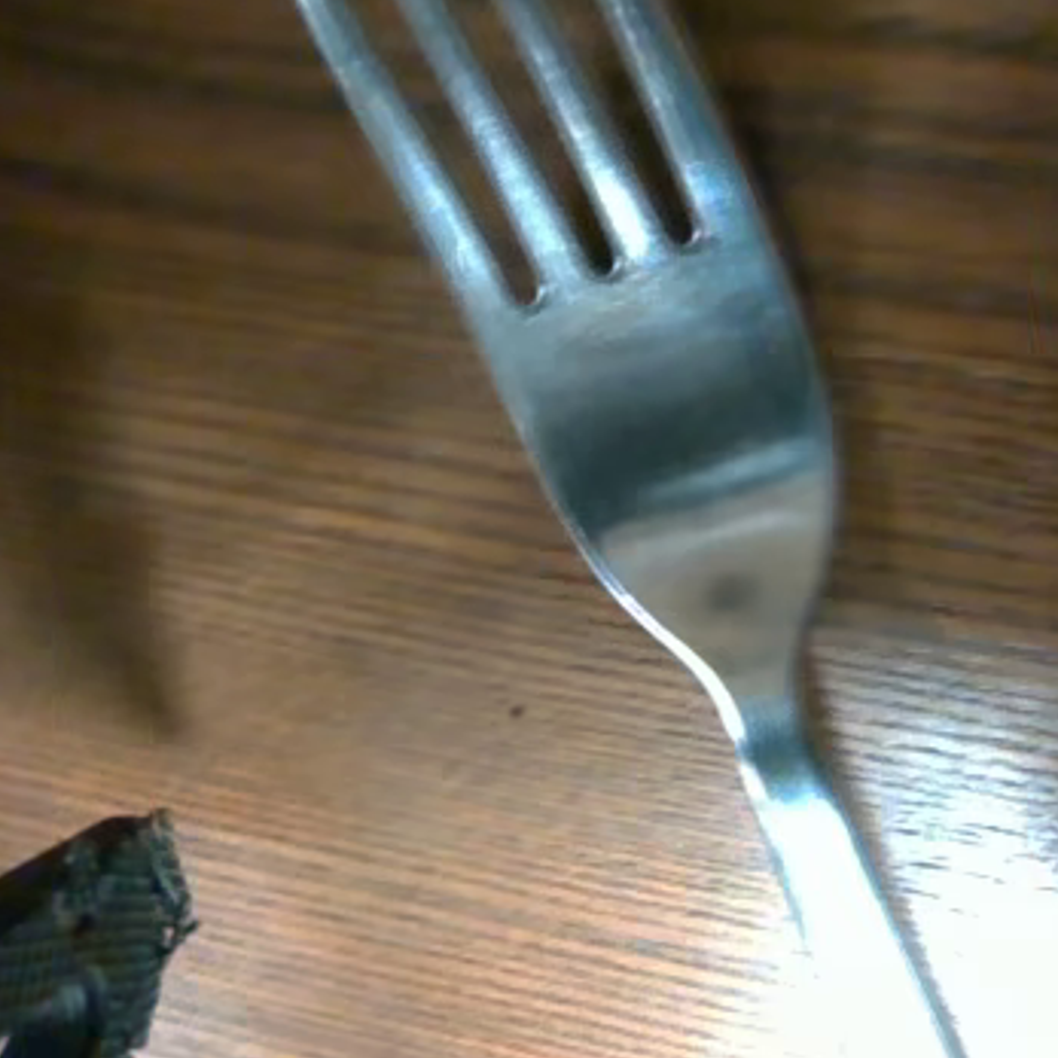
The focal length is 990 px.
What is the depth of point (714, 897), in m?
0.107
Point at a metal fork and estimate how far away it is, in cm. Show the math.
Position in the image: (654, 373)
Endpoints: (572, 535), (825, 406)
Apparent size = √((825 − 572)² + (535 − 406)²) = 284 px
Physical size ≈ 2.6 cm
Distance = focal length × physical size / apparent size = 990 × 2.6 / 284 = 9.1 cm
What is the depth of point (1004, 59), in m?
0.075
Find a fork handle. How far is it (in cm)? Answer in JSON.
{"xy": [870, 971], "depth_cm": 10.5}
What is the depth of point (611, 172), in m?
0.082
